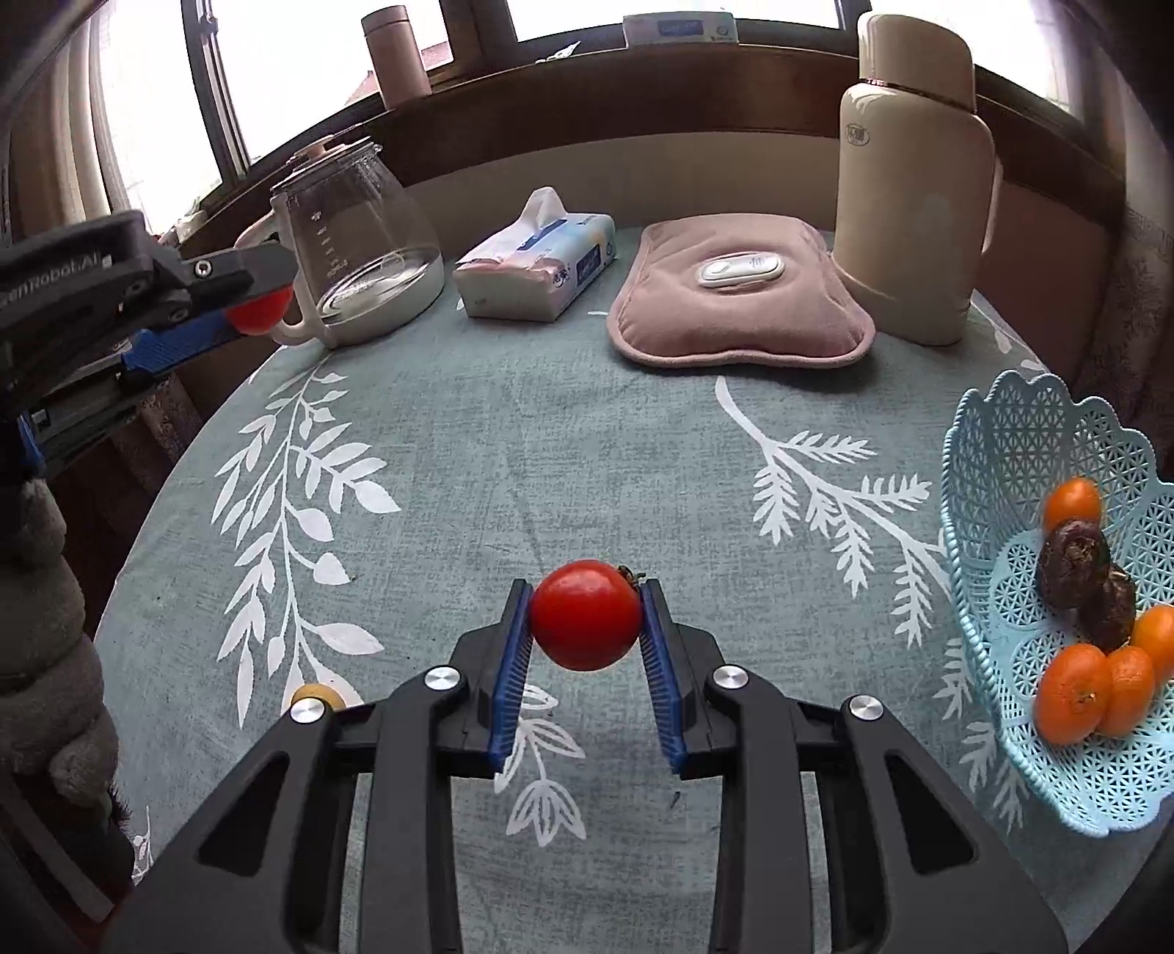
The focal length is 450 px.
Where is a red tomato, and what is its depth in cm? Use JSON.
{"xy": [585, 610], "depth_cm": 10.4}
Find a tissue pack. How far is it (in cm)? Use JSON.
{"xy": [532, 266], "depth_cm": 30.5}
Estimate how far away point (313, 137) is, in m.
0.488
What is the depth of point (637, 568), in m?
0.183
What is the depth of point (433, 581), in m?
0.197
